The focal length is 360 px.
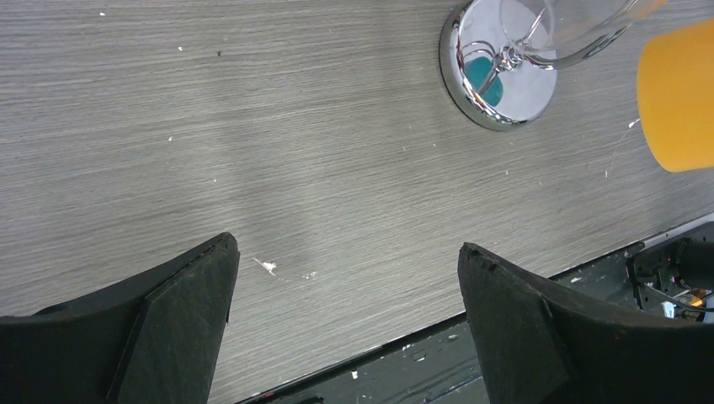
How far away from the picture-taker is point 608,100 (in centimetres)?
46.2

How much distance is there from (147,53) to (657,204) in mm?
620

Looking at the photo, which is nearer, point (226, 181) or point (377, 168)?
point (226, 181)

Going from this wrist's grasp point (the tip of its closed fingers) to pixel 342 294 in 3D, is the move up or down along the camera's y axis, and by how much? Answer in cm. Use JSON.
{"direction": "down", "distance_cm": 6.4}

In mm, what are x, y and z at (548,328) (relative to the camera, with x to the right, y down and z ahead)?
(42, 28, 80)

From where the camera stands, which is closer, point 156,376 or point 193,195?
point 156,376

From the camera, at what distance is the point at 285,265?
0.311 m

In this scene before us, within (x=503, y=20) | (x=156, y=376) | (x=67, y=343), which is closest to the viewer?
(x=67, y=343)

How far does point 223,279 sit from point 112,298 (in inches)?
1.87

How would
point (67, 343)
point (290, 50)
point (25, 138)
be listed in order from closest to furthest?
point (67, 343) → point (25, 138) → point (290, 50)

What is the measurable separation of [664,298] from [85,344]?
24.21 inches

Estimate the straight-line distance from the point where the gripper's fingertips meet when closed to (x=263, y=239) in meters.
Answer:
0.173

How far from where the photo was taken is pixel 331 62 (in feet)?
1.089

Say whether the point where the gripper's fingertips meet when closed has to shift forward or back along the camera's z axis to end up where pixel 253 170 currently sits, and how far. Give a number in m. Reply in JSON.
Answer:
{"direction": "forward", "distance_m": 0.155}

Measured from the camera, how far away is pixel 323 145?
327mm

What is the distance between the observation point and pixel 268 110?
310mm

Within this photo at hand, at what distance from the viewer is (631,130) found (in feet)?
1.561

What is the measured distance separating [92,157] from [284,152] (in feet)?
0.462

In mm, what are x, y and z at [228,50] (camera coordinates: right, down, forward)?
(-107, -127, 301)

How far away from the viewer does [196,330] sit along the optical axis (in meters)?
0.107

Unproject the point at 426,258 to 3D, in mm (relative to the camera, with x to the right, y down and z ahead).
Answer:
(69, 55, 359)

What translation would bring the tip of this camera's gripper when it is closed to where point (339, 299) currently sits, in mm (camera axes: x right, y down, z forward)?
(-12, 68, 177)

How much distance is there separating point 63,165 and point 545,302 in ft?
1.023

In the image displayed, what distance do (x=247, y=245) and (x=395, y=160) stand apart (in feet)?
0.516

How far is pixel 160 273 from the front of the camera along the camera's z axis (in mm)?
101

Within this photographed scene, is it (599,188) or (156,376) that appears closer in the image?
(156,376)

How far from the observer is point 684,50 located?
18.4 centimetres
